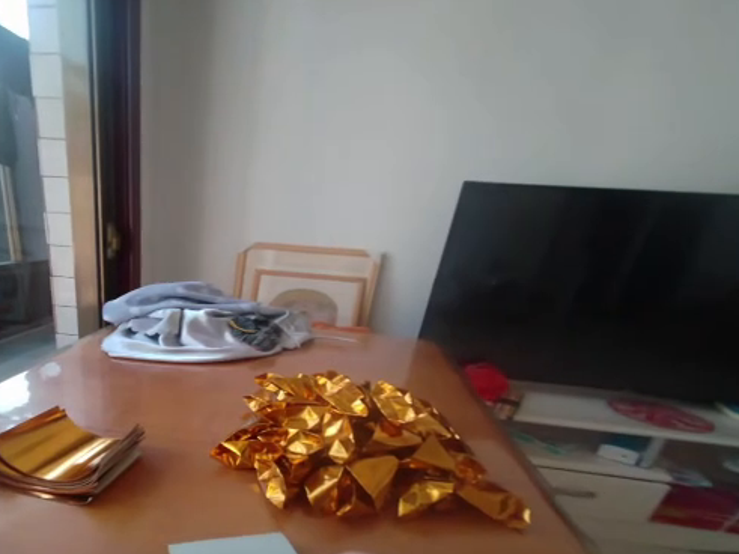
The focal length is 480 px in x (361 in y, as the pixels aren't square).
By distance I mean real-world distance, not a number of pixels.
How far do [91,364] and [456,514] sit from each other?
147.7 cm

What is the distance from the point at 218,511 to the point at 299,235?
1.632m

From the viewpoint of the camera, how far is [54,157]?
1357 millimetres

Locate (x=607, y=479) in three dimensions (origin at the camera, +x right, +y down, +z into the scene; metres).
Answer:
(0.697, 0.798, 1.511)

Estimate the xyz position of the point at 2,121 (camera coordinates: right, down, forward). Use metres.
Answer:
(-1.671, -0.967, 2.105)

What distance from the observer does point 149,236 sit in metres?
1.498

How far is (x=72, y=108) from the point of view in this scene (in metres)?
1.286

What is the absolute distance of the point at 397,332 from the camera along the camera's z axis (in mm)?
1974

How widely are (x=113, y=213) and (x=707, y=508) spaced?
2.110 meters

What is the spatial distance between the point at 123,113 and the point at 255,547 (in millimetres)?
1450

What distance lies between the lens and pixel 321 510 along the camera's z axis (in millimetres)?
435

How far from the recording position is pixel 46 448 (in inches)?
16.79

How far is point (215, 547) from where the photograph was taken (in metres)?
0.344

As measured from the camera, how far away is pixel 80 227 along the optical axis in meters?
1.398

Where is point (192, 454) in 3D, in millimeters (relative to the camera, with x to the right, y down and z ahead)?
(-199, 272, 495)

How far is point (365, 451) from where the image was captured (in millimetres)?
495
